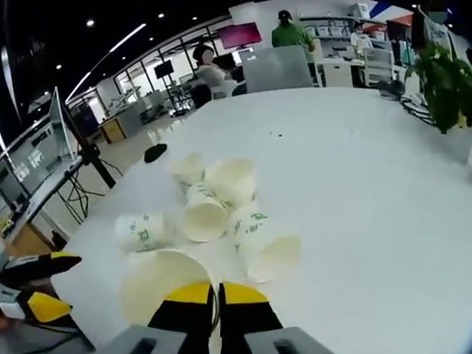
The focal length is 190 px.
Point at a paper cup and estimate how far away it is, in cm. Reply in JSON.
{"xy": [230, 179], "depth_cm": 26.1}
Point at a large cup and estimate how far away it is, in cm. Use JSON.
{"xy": [269, 251], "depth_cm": 19.0}
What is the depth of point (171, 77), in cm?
443.0
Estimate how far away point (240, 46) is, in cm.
218.9
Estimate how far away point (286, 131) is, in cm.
49.0
